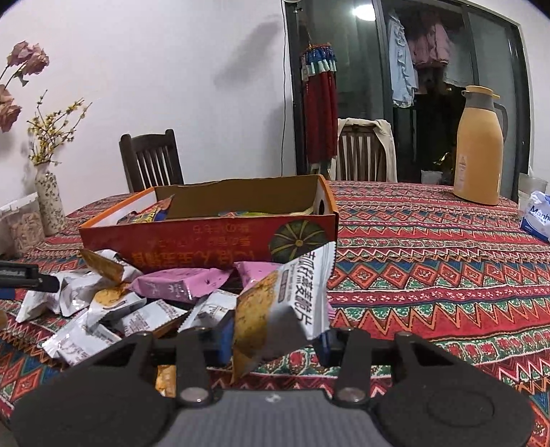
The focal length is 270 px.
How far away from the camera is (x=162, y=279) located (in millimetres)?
227

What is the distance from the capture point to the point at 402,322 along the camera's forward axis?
19.9 cm

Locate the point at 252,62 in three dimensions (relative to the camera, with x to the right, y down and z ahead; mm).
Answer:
(-168, -1269, 1812)

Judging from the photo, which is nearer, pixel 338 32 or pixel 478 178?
pixel 478 178

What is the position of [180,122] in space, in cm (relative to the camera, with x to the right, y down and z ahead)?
(-55.3, -60.9, 143.6)

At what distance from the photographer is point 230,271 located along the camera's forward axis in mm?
276

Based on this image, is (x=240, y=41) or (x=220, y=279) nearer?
(x=220, y=279)

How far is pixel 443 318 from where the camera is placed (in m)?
0.19

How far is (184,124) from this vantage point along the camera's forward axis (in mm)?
1489

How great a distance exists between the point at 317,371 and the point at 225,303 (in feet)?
0.28

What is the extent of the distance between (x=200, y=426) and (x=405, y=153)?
3.73 metres

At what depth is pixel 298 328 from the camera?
9.7cm

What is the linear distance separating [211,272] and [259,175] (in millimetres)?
1903

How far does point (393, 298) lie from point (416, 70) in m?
3.30

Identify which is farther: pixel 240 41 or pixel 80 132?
pixel 240 41

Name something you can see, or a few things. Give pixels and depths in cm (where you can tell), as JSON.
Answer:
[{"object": "red cardboard box", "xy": [201, 238], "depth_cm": 27.1}, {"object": "white-and-yellow cracker packet", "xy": [284, 299], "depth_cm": 10.5}, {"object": "tissue pack", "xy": [541, 220]}, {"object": "tan thermos", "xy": [480, 148], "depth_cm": 50.0}]

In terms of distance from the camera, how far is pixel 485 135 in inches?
18.87

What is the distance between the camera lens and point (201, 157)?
171.6 centimetres
